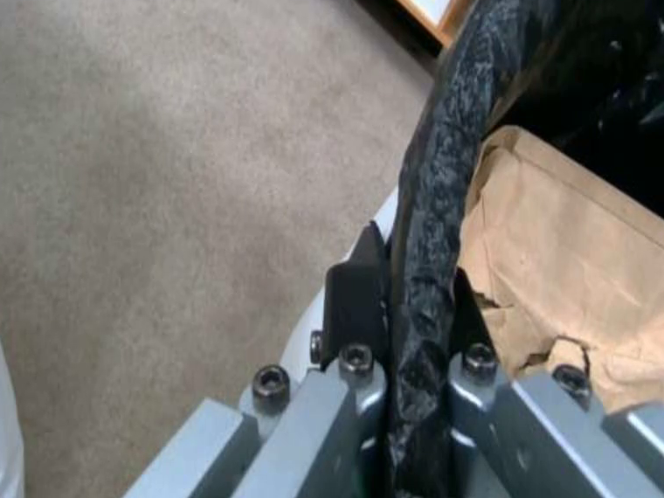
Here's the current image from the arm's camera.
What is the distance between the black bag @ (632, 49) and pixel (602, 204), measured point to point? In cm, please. 4.4
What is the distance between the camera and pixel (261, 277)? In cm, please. 67.0
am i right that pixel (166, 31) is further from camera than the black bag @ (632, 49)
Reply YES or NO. YES
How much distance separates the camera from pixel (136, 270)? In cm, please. 58.2
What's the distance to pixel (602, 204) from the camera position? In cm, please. 16.4
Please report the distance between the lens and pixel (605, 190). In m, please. 0.164
